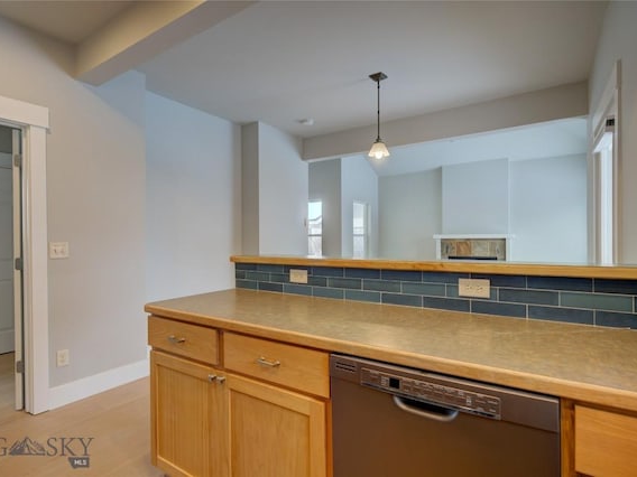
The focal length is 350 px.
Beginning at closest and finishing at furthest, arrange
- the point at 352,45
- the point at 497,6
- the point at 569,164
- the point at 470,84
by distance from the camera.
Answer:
the point at 497,6 → the point at 352,45 → the point at 470,84 → the point at 569,164

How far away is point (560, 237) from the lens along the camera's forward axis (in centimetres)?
603

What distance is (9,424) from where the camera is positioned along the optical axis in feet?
7.29

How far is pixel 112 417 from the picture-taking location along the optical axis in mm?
2352

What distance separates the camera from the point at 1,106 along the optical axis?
2161 mm

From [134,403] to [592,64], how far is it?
4501mm

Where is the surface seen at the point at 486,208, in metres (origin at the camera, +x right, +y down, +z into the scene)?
(3.11, -0.55, 6.52)

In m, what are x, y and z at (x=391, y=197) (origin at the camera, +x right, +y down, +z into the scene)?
(1.60, -0.89, 7.65)

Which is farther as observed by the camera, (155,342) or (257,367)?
(155,342)

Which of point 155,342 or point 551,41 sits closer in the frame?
point 155,342

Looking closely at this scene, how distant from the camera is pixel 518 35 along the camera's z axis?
254cm

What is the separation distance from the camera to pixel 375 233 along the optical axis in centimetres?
770

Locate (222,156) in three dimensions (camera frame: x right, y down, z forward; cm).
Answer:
(-114, -98, 416)

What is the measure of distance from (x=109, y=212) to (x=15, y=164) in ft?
2.11

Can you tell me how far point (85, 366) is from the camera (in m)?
2.63

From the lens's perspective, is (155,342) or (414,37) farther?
(414,37)

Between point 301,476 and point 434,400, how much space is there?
584 mm

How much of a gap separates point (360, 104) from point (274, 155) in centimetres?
133

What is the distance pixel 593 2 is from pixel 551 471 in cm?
272

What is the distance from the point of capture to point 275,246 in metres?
4.54

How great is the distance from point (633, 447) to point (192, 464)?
149 cm

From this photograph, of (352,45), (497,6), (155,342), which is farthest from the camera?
(352,45)

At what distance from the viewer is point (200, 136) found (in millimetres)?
3891
